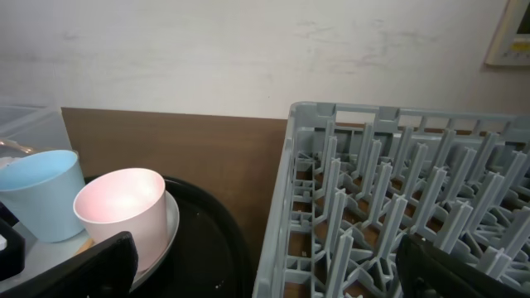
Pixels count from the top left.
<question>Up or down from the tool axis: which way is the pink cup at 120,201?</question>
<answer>down</answer>
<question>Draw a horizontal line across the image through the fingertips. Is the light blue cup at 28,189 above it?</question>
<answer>yes</answer>
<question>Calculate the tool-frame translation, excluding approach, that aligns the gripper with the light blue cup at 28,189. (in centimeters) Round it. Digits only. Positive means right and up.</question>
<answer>(-22, -7)</answer>
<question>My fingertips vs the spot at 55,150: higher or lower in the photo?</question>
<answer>lower</answer>
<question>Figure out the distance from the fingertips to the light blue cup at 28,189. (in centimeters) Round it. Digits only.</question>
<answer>27</answer>
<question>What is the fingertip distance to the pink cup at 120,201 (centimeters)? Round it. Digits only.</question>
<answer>23</answer>
